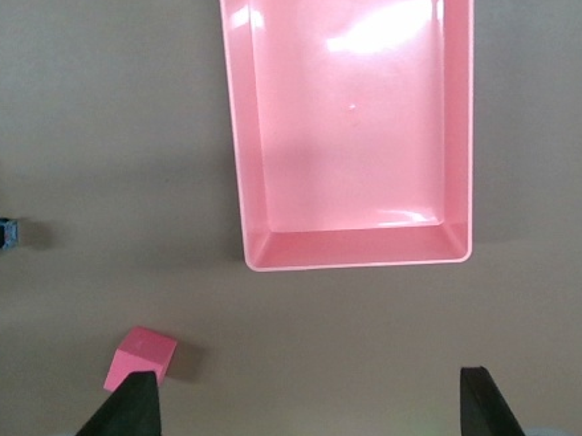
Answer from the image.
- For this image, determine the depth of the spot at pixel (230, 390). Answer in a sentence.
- The distance between the lens and the spot at pixel (230, 390) is 28.7 in.
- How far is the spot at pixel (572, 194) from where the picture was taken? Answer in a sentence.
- Relative to the camera, the spot at pixel (572, 194) sits at a depth of 23.5 in.
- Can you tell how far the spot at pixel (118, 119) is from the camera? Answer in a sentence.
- Along the camera's viewing axis, the spot at pixel (118, 119) is 25.0 in out.
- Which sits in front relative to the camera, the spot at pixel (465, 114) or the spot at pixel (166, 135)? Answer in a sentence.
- From the camera's viewpoint, the closer of the spot at pixel (465, 114) and the spot at pixel (166, 135) is the spot at pixel (465, 114).
